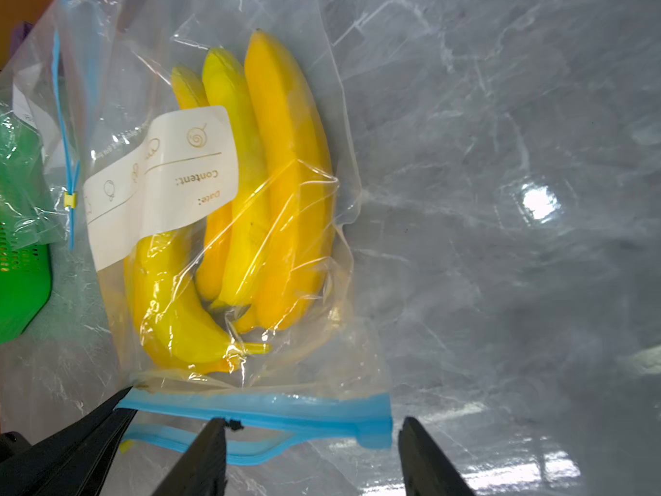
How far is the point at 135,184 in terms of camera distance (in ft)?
0.64

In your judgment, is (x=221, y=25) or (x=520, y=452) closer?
(x=520, y=452)

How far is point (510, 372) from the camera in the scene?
14.9 cm

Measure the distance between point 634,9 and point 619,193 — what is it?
66mm

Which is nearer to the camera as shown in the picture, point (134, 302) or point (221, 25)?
point (134, 302)

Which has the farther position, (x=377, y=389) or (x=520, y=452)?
(x=377, y=389)

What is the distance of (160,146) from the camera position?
7.02 inches

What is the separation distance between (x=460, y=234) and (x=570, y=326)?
0.183 feet

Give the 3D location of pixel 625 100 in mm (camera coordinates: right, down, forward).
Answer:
(114, -53, 133)

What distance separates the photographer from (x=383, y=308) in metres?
0.18

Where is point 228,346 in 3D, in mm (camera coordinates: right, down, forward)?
(-64, 57, 199)

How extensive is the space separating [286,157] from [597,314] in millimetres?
153

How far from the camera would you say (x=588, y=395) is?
0.443 feet

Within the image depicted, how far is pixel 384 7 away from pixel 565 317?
17.7 cm

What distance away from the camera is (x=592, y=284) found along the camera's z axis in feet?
0.45

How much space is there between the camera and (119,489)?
331 mm

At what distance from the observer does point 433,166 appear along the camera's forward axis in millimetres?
172
